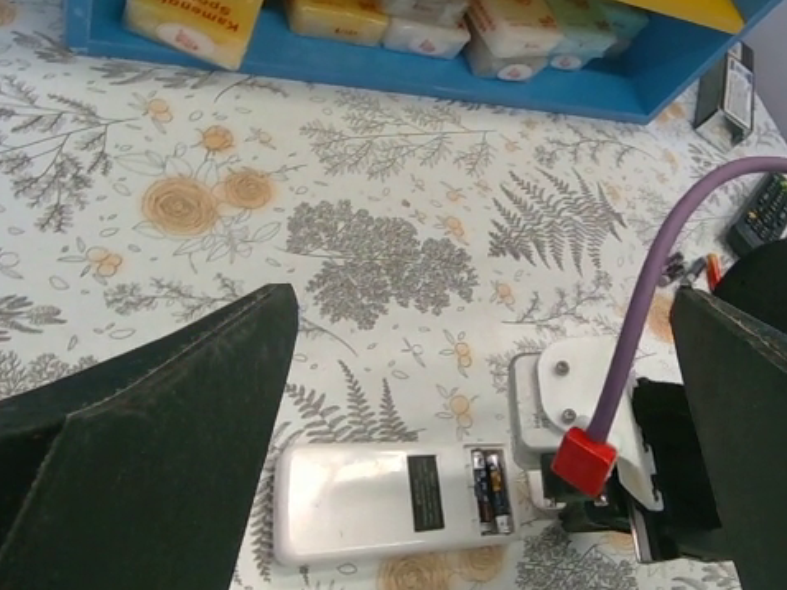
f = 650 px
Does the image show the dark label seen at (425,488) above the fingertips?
no

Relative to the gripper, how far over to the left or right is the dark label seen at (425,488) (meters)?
left: 0.032

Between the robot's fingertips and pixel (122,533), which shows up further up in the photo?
the robot's fingertips

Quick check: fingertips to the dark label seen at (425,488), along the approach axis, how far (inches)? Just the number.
1.0

